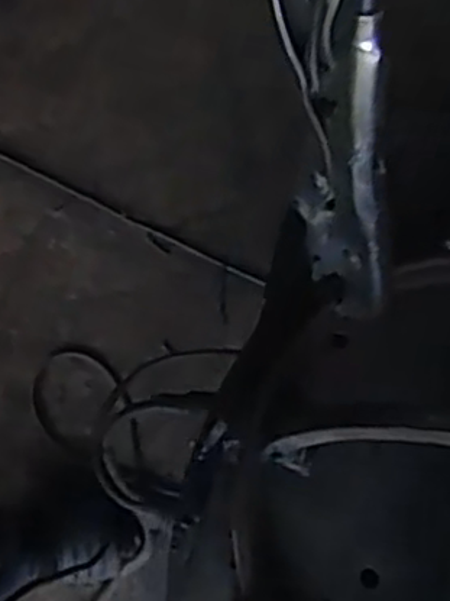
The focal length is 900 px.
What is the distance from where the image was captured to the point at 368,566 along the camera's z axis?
36.9 centimetres

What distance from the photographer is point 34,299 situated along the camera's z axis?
1245 mm

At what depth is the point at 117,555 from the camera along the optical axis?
3.615ft

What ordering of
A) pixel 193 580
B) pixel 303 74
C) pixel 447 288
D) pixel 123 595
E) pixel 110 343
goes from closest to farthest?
1. pixel 303 74
2. pixel 193 580
3. pixel 447 288
4. pixel 123 595
5. pixel 110 343

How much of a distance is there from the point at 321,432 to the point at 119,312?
0.978 meters

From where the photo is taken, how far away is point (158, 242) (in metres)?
1.317

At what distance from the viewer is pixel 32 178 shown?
1.327 metres

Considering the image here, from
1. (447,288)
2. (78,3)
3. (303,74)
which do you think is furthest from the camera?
(78,3)

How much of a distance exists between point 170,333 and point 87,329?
0.119 metres

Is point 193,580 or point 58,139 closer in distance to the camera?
point 193,580

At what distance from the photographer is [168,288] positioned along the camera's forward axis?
1295 mm

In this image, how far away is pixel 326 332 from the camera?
0.397 metres

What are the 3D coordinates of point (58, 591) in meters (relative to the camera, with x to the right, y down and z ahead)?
(-0.211, 0.366, 1.140)

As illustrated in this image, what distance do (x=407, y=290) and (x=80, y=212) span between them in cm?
97.1

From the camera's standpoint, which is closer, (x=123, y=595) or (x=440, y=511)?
(x=440, y=511)

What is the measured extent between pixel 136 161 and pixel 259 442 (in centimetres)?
105.8

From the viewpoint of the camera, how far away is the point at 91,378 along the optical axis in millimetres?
1242

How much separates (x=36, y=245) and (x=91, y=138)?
0.207 metres

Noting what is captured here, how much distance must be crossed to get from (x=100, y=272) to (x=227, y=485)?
0.952 metres

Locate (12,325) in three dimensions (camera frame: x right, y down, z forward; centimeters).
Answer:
(-29.9, 3.4, 124.1)

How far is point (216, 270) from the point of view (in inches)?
51.33

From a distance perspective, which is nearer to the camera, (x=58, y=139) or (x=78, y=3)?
(x=58, y=139)

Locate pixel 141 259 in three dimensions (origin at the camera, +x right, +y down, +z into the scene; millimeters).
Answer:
(-124, -60, 1310)
